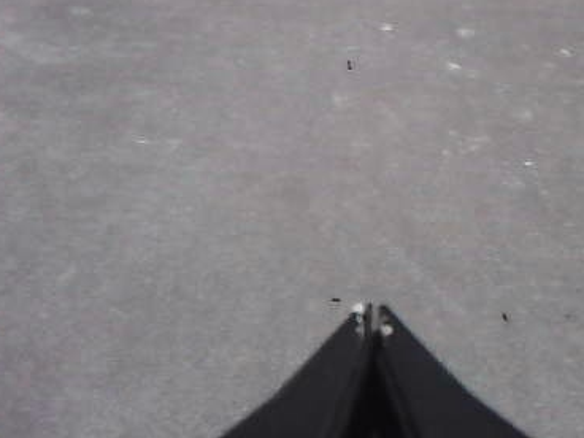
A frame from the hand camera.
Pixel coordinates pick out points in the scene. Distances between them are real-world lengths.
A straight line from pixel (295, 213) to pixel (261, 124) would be 4 inches long.
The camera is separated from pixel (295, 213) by 14 inches.
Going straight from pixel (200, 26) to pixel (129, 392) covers 14 inches.
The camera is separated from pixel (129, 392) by 11 inches.
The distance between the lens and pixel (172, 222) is 14 inches.
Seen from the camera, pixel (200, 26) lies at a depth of 22 inches.
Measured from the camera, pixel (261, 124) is 17 inches away.
